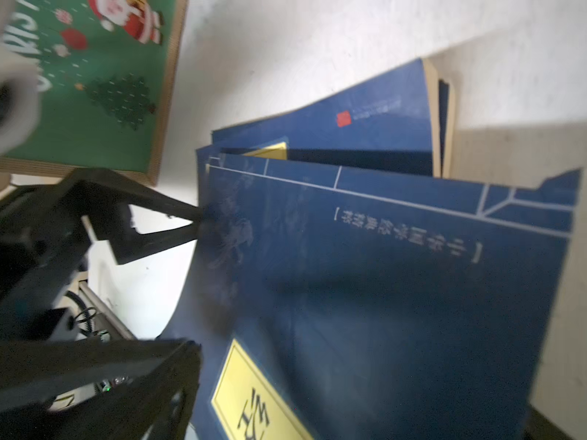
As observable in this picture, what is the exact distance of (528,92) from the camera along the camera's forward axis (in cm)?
8.4

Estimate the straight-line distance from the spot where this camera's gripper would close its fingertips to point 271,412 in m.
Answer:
0.046

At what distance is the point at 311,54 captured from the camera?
15.2 centimetres

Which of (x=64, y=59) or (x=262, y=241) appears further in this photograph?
(x=64, y=59)

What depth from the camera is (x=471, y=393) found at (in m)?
0.065

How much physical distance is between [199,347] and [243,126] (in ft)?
0.496

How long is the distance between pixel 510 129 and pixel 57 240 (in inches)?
9.42

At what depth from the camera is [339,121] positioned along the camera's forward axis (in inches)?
4.62

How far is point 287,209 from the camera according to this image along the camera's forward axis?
0.399 ft

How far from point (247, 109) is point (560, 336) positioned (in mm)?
214

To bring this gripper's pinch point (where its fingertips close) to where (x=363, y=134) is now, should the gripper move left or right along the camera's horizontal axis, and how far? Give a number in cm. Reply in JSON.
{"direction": "right", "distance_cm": 2.3}

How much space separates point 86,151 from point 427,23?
33.1 cm

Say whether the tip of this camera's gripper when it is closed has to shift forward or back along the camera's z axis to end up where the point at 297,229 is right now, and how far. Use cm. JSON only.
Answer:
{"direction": "forward", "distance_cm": 1.9}

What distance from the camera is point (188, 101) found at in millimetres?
272

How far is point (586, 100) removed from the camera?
75 millimetres

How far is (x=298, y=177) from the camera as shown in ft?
0.381

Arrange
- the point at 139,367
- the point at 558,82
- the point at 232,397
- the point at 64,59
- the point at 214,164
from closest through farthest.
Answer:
1. the point at 558,82
2. the point at 139,367
3. the point at 232,397
4. the point at 214,164
5. the point at 64,59

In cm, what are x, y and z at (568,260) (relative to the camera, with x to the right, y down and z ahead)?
(9.8, 1.4, 7.9)

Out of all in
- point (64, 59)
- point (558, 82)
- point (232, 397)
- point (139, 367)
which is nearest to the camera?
point (558, 82)

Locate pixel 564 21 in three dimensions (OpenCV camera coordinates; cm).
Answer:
(9.6, -6.6, 7.8)

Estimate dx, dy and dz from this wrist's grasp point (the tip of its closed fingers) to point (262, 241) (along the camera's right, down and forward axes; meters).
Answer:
(-0.026, -0.038, 0.044)

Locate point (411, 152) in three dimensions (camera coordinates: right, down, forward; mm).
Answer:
(49, -26, 96)

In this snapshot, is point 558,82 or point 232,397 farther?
point 232,397

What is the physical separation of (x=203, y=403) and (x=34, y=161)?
0.270 m

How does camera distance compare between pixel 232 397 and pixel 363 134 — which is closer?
pixel 363 134

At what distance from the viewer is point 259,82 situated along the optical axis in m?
0.186

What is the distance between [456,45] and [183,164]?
260 mm
